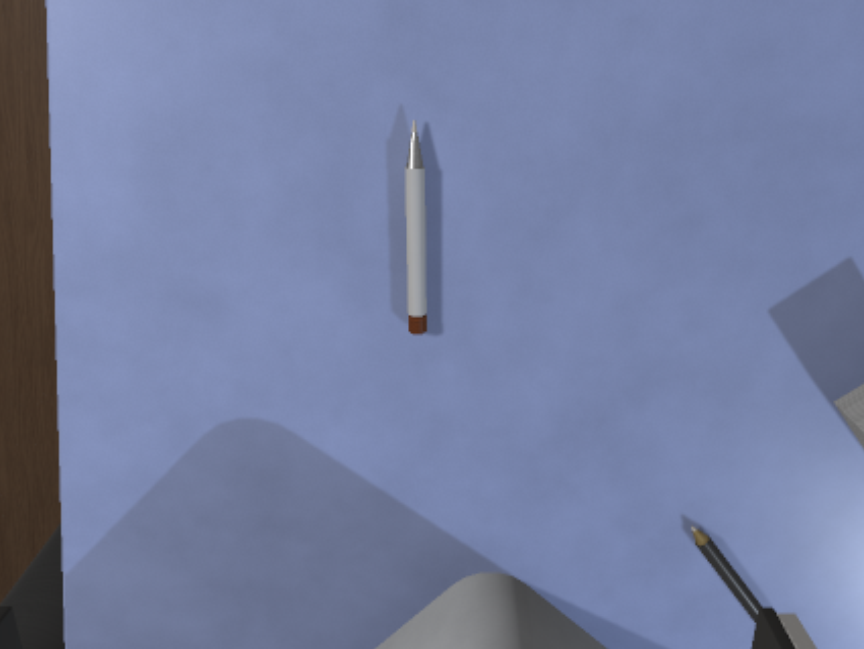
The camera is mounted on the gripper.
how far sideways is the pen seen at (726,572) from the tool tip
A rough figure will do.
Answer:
Right by 15 centimetres
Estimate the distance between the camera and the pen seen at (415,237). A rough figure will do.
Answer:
Around 33 centimetres
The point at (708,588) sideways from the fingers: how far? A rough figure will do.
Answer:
Right by 15 centimetres
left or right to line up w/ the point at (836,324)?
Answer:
Right
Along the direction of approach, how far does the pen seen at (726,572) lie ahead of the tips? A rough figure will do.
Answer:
Around 24 centimetres
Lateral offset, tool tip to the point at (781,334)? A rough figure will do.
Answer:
Right by 16 centimetres
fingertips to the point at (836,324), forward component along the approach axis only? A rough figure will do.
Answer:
Around 25 centimetres
